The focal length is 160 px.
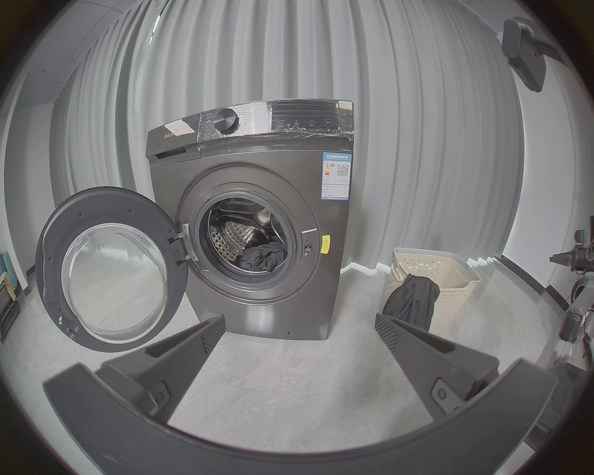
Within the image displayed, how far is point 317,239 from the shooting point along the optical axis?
16.91 inches

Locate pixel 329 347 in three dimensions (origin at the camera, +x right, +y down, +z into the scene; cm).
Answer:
(14.0, 47.6, 59.9)

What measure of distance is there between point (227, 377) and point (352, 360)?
49.8cm

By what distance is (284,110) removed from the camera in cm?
30.2

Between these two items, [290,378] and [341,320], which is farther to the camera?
[341,320]

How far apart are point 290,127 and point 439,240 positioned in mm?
1363

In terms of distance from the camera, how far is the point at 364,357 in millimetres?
539

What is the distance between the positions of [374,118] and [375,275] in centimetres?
103.2

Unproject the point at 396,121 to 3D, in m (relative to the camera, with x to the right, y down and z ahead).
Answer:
(0.567, -0.661, 0.693)

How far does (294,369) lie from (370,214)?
3.127ft

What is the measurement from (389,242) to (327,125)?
1.001 metres

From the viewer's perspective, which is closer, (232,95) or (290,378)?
(290,378)

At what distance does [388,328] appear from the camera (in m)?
0.081

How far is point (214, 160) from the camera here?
1.156ft

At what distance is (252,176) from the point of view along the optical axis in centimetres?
37.7

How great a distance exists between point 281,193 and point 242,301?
0.410 metres

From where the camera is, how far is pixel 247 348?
1.924ft

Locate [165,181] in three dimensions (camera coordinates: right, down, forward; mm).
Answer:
(-391, -165, 382)

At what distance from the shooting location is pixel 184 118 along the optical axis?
0.312 metres

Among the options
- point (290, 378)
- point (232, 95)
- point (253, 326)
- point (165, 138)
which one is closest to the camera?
point (165, 138)

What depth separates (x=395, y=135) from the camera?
0.733 meters

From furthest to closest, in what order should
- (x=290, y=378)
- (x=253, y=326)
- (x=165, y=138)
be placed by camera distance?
(x=253, y=326)
(x=290, y=378)
(x=165, y=138)
